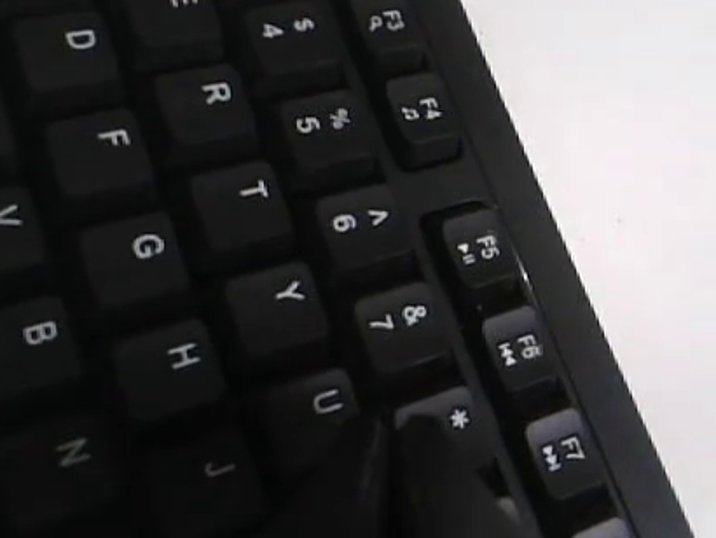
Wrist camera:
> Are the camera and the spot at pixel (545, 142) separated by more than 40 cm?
no
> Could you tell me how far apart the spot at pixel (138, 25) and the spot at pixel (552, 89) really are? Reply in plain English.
They're about 9.8 cm apart.
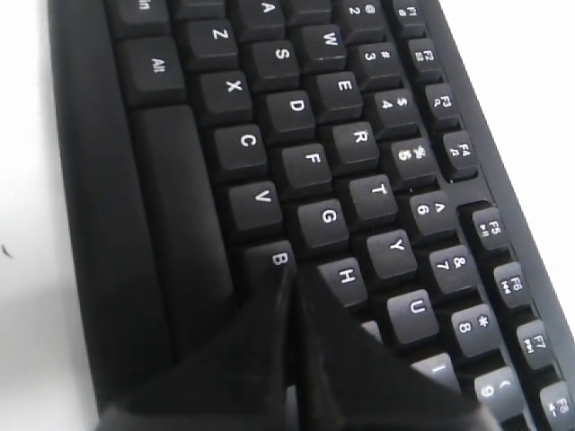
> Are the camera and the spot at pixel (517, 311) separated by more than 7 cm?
yes
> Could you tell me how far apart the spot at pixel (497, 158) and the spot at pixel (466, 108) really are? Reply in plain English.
They're about 2.2 cm apart.
